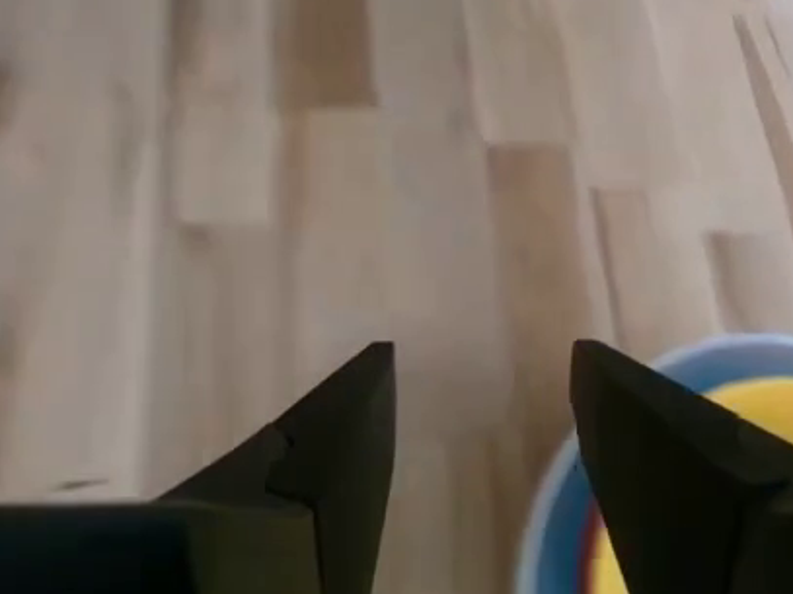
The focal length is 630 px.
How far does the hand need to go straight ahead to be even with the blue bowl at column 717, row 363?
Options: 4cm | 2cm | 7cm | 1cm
7cm
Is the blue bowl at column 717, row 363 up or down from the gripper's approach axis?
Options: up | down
down
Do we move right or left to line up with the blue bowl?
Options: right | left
right
